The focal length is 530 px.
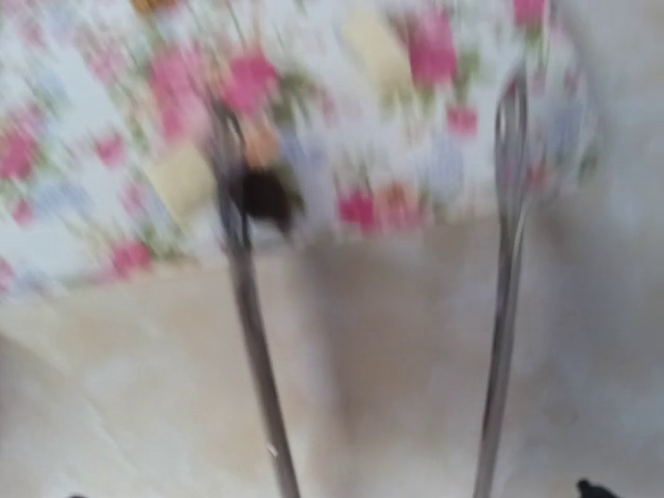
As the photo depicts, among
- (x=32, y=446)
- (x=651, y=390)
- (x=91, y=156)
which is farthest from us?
(x=91, y=156)

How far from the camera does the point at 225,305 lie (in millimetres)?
208

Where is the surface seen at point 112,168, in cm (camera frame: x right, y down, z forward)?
(-9.7, -3.6, 22.8)

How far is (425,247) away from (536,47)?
0.319 feet

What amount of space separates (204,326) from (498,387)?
11.5cm

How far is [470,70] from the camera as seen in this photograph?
8.26 inches

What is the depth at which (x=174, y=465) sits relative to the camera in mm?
194

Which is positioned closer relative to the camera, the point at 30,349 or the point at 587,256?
the point at 587,256

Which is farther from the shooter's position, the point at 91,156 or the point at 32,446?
the point at 91,156

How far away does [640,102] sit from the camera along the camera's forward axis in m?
0.20

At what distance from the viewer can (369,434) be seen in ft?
0.61

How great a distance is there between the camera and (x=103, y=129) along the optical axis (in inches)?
9.21

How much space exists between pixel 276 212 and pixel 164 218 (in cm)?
5.2

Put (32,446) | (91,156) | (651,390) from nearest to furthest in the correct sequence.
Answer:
(651,390)
(32,446)
(91,156)

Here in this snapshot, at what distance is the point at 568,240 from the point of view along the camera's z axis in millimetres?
194

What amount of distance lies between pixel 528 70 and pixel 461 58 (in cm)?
2.9

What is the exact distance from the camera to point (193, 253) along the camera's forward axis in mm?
209

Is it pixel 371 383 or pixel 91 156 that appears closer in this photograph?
pixel 371 383

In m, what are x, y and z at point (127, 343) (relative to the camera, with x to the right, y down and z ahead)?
(-0.083, 0.039, 0.210)

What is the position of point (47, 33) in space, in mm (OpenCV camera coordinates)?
(-154, -119, 259)

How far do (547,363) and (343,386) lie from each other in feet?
0.25

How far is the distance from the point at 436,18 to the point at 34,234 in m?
0.21

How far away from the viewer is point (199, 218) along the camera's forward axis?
8.43 inches
